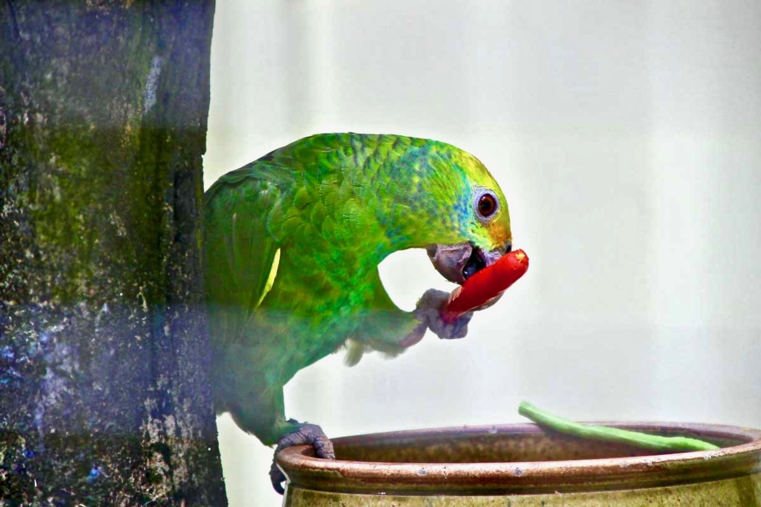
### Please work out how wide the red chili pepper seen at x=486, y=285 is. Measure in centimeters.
1.3 cm

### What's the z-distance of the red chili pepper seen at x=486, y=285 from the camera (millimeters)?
542 mm

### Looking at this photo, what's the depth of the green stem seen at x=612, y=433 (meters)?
0.469 m

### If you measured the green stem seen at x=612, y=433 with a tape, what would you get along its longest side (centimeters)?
7.3 cm

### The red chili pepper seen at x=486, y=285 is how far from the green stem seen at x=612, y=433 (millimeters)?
98 mm

